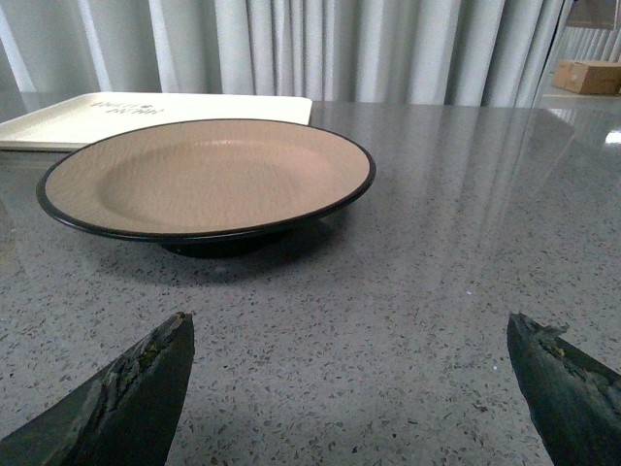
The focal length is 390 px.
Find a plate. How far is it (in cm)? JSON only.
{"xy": [210, 176], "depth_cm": 32.0}
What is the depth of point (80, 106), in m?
0.65
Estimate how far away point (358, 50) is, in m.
0.67
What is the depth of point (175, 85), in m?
0.69
